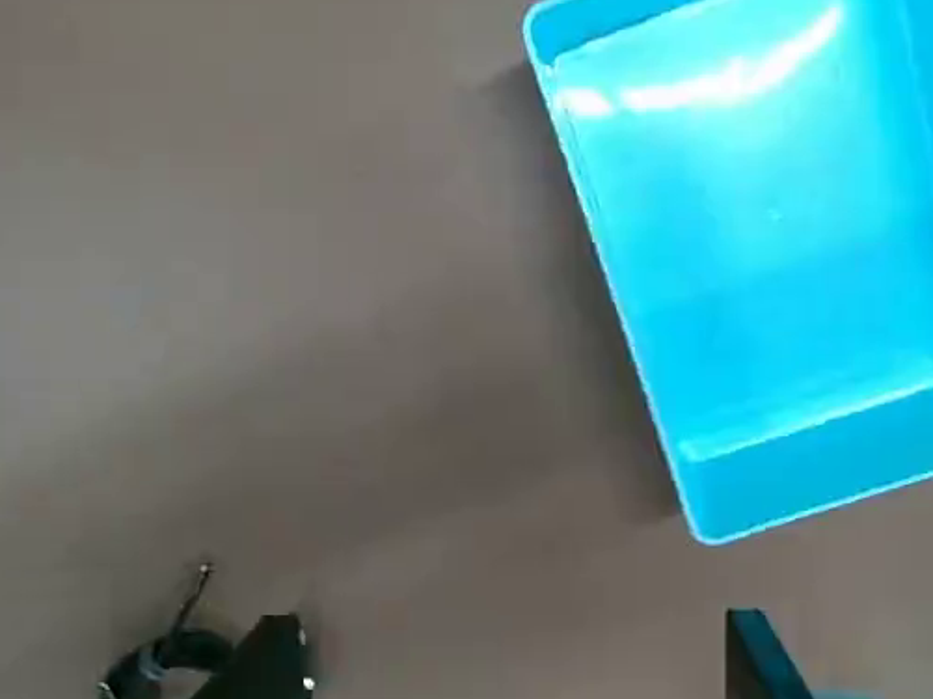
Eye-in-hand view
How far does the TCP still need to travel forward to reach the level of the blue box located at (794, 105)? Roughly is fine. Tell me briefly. The blue box located at (794, 105): 327 millimeters.
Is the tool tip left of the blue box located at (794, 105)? Yes
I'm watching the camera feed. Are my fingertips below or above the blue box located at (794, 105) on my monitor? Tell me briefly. In the image, the fingertips are below the blue box located at (794, 105).
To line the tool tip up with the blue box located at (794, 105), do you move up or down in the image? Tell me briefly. The answer is up.
